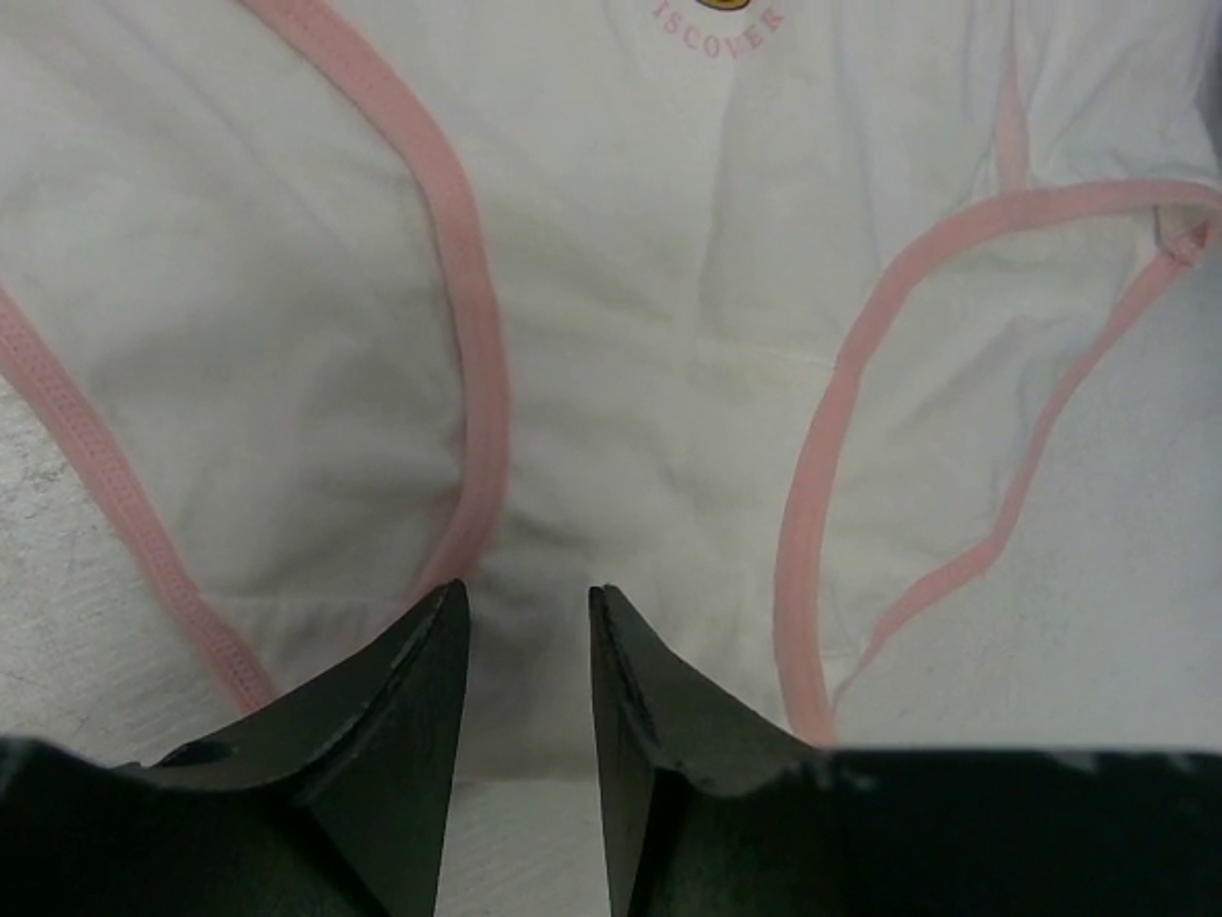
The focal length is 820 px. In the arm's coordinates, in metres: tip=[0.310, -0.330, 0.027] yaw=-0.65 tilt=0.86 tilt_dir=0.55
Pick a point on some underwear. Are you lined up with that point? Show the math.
Underwear: at (711, 308)
Where the gripper would land, going straight down: (511, 587)
Error right in the image ≈ 0.042 m
Error up in the image ≈ 0.056 m
Image right, in the arm's axes = (cos(yaw), sin(yaw)) = (cos(-0.65), sin(-0.65)) = (0.796, -0.605)
Image up, in the arm's axes = (-sin(yaw), cos(yaw)) = (0.605, 0.796)
Move = error right × image right + error up × image up = 0.042 × (0.796, -0.605) + 0.056 × (0.605, 0.796) = (0.067, 0.019) m
New position = tip + move = (0.310, -0.330) + (0.067, 0.019) = (0.377, -0.311) m
Distance to move = √(0.067² + 0.019²) = 0.070 m
Lined up (within 0.02 m)? 0.070 ≥ 0.02, so no
